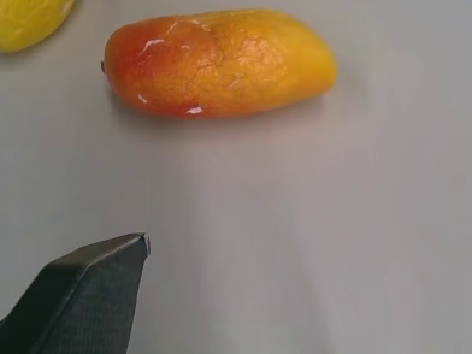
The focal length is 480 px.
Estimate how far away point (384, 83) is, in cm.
26.6
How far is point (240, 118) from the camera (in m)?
0.25
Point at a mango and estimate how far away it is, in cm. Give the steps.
Location: (228, 63)
Edges: (105, 72), (332, 56)
Size in the image = √((332 − 105)² + (72 − 56)²) = 228 px
True size ≈ 10.8 cm
Depth = focal length × true size / size in the image = 480 × 10.8 / 228 = 22.7 cm
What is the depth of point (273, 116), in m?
0.25
